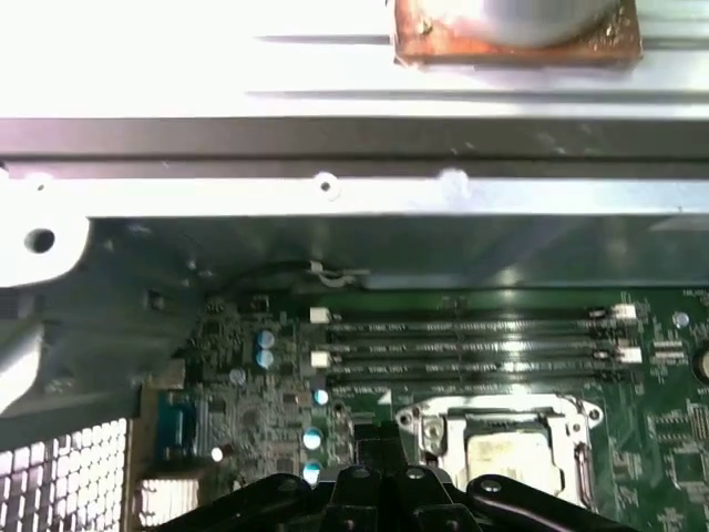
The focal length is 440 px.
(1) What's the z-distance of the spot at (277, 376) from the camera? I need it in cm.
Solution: 21.6 centimetres.
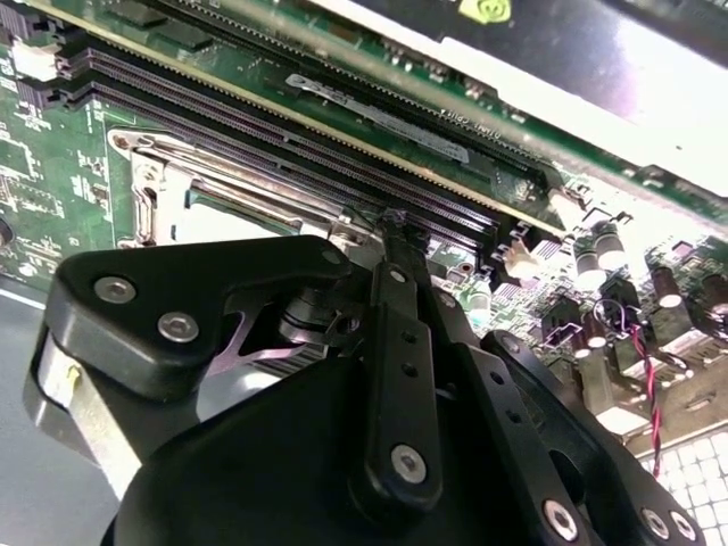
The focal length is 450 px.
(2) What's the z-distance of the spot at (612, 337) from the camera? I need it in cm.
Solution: 17.3 centimetres.
